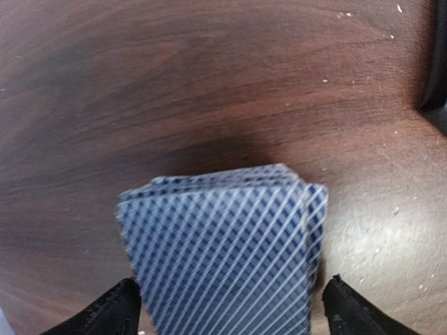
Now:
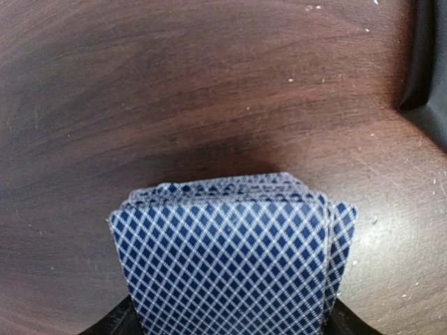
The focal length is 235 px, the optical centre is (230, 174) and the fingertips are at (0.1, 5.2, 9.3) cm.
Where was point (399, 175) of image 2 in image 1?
[418, 170]
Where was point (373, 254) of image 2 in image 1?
[394, 243]
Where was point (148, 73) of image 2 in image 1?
[194, 68]
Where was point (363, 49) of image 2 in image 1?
[388, 54]
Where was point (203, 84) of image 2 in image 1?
[247, 81]
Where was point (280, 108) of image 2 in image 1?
[315, 105]
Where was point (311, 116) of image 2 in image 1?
[342, 113]
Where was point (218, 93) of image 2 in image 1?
[261, 89]
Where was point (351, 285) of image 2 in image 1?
[373, 272]
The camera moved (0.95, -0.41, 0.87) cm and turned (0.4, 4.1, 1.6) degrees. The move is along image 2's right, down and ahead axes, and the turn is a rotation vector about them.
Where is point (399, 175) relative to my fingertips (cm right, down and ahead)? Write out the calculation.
Same point in image 1: (418, 170)
Lens distortion: too large to triangulate
Depth by eye ~ 8.7 cm
Right of the camera ~ 7.6 cm
Down from the camera ~ 0.1 cm
From the fingertips = (right, down, depth) - fingertips = (7.6, 0.1, 8.7) - (0.1, 5.2, 9.3) = (7.5, -5.1, -0.6) cm
Would the fingertips close on that exact spot? no
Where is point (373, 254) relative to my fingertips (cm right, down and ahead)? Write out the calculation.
Same point in image 1: (394, 243)
Lens distortion: large, but it has little effect on this depth
With the camera's turn undone = (394, 243) rotated by (-0.4, -4.1, -1.6) degrees = (372, 237)
Disparity in y = 237 - 254 = -17 px
Pixels from centre = 237 - 174 = 63 px
Depth = (focal length * move down - pixels from centre * move ahead) / disparity = (235 * (-0.41) - 63 * 0.87) / (-17) = (-96.35 - 54.81) / (-17) = -151.16 / (-17) = 8.9 cm
Right of the camera ~ 6.5 cm
Down from the camera ~ 3.6 cm
From the fingertips = (right, down, depth) - fingertips = (6.5, 3.6, 8.9) - (0.1, 5.2, 9.3) = (6.4, -1.6, -0.4) cm
Would the fingertips close on that exact spot? no
